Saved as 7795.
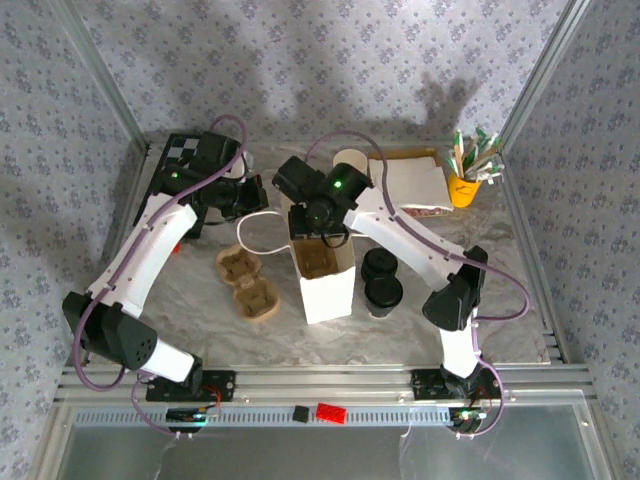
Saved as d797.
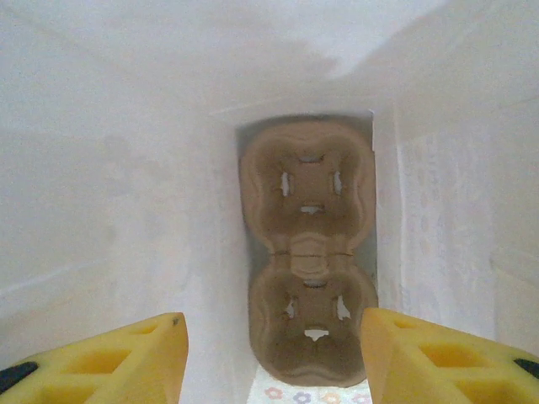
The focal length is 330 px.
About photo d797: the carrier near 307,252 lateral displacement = Right: 0.030 metres.
